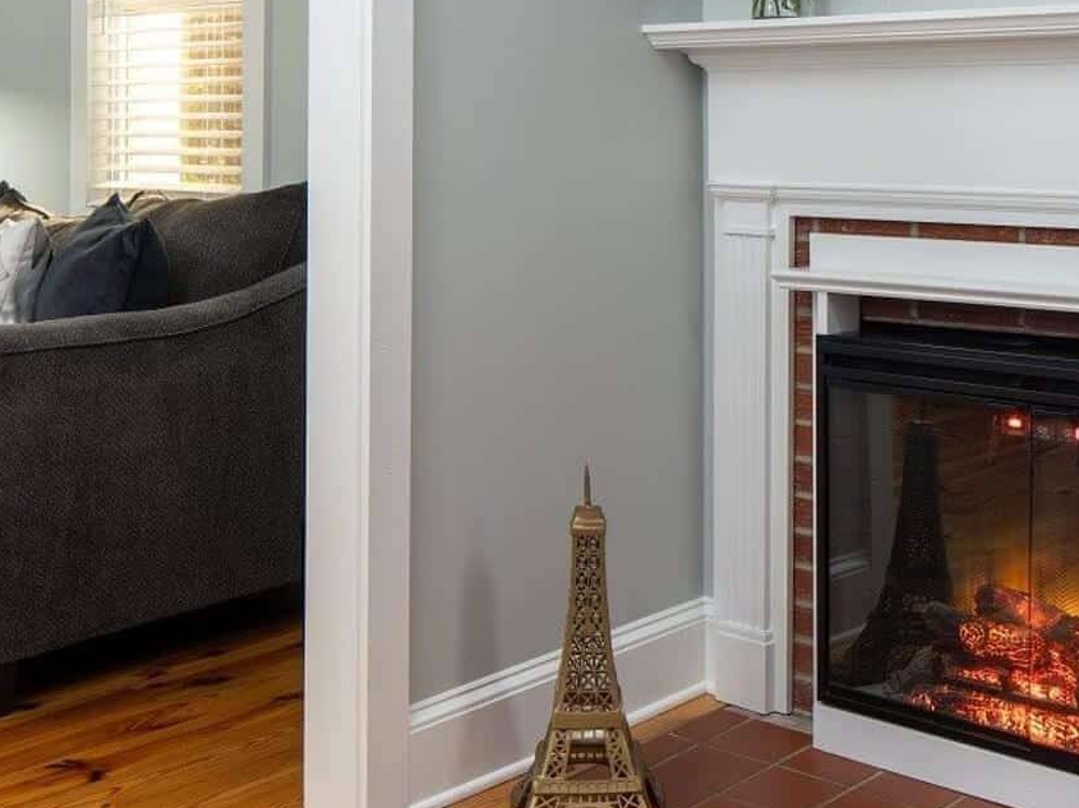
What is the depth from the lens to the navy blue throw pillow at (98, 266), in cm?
380.3
